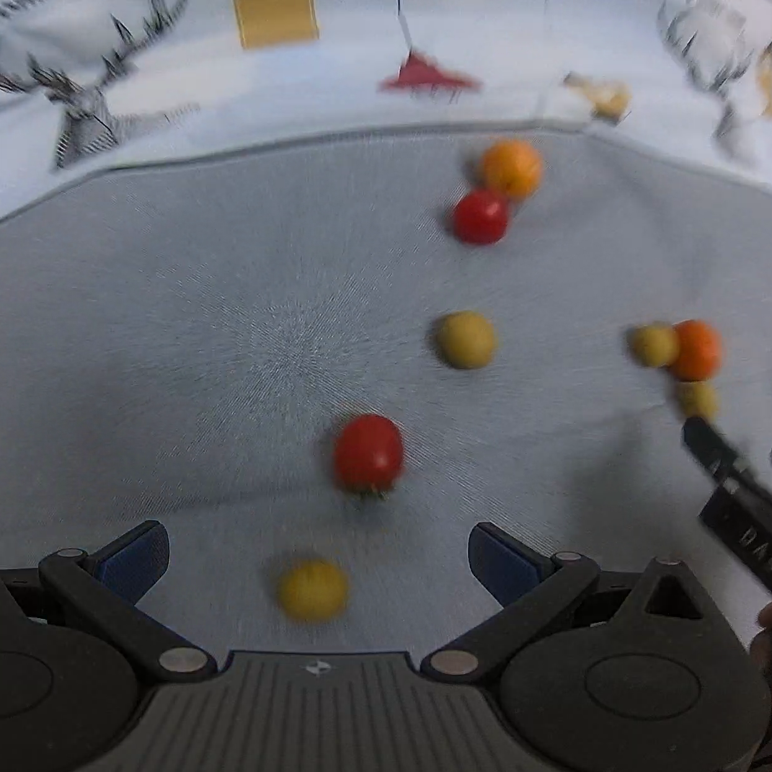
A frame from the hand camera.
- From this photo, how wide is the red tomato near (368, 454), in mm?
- 29 millimetres.
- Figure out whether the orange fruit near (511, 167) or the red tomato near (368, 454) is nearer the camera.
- The red tomato.
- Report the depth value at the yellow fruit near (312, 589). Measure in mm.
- 169 millimetres.
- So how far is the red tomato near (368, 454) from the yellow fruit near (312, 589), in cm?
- 5.7 centimetres.
